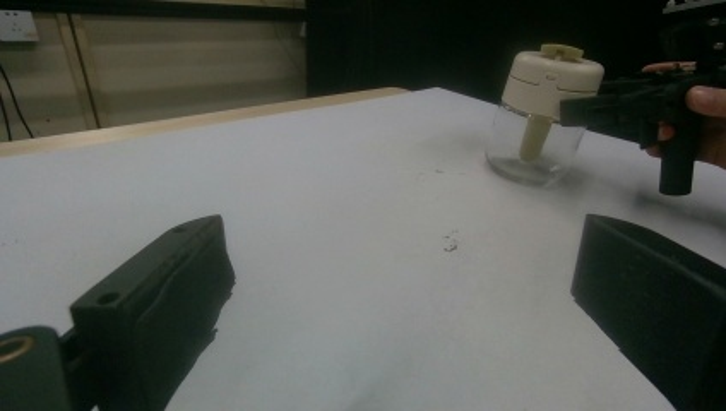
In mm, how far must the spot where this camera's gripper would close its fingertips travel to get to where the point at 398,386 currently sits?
91

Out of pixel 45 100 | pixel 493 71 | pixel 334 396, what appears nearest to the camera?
pixel 334 396

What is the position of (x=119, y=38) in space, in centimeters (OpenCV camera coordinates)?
(-79.4, -54.4, 119.8)

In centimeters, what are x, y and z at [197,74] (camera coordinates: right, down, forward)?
(-63.7, -50.6, 142.5)

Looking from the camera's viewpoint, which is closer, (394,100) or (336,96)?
(394,100)

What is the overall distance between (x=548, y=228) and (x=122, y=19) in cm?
141.9

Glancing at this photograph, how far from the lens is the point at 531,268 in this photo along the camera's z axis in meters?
0.252

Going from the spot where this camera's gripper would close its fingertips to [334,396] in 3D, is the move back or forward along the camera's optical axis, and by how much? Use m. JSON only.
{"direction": "forward", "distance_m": 0.046}

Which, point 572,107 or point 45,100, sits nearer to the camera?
point 572,107

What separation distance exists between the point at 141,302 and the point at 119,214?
0.768 feet

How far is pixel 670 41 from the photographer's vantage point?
306 mm

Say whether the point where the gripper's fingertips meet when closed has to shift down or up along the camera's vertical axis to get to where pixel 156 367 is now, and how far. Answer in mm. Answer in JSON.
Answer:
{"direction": "down", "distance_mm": 21}

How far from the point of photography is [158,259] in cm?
7.0

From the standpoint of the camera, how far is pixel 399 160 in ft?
1.274

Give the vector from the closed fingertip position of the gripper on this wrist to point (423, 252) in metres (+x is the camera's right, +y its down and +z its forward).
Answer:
(0.032, 0.025, 0.141)

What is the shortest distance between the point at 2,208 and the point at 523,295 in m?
0.346

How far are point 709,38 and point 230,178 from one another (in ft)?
1.285

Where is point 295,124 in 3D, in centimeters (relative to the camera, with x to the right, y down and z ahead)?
(-8.1, -9.8, 44.7)

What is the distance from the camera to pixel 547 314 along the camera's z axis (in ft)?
0.706

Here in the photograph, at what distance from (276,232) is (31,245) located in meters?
0.143

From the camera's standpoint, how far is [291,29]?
63.55 inches

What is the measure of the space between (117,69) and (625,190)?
145.3cm

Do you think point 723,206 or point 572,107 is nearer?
point 572,107

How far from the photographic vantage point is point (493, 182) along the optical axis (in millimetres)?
365

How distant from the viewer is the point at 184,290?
7.3 centimetres

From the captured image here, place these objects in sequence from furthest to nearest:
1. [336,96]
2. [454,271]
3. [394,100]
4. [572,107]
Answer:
[336,96] → [394,100] → [572,107] → [454,271]

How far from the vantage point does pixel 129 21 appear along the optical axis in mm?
1198
